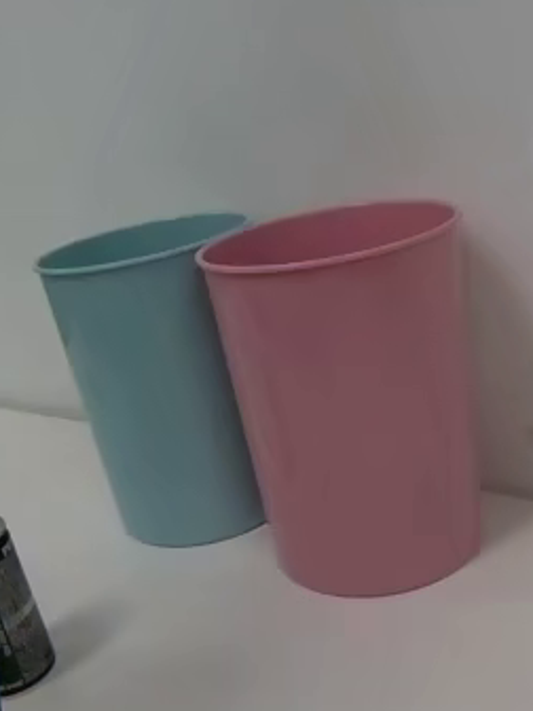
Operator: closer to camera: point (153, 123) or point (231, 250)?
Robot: Point (231, 250).
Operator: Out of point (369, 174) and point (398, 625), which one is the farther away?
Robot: Point (369, 174).
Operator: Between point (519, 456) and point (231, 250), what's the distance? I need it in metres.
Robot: About 0.254 metres.
